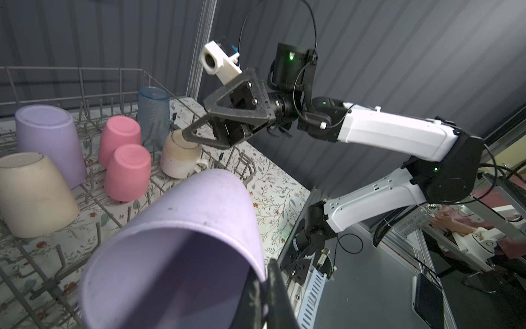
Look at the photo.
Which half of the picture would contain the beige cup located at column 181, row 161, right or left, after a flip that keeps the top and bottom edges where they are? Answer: right
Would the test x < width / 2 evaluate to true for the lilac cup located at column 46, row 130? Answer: yes
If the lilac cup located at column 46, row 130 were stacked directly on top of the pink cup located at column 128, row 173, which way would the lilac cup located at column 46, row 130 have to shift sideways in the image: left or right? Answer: right
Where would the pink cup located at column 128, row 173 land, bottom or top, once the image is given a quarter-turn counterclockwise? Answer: bottom
